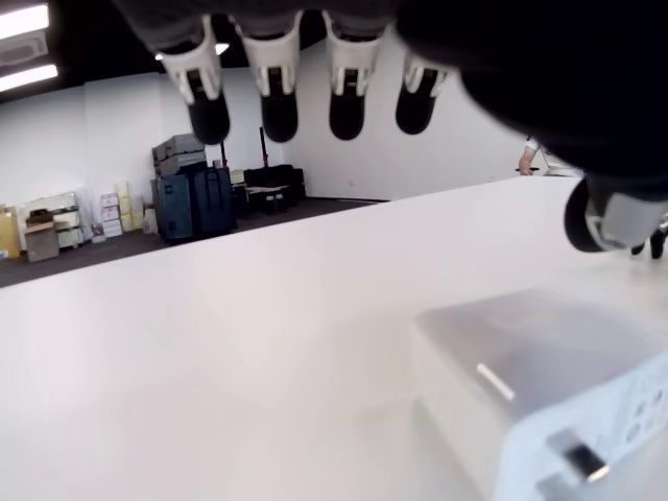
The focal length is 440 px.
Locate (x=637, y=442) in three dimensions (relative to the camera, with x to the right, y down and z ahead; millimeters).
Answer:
(75, 47, 75)

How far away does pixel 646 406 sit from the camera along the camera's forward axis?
7.2cm

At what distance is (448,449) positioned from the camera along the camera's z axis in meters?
0.10

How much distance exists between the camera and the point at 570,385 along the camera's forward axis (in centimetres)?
7.2

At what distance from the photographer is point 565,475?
0.07 m

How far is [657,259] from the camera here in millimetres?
235

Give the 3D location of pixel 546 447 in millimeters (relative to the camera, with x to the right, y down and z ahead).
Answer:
(40, 37, 68)

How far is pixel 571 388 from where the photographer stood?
0.07 m

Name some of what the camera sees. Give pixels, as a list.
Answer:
- charger (553,386)

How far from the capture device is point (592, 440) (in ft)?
0.23

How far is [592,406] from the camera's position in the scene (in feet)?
0.22
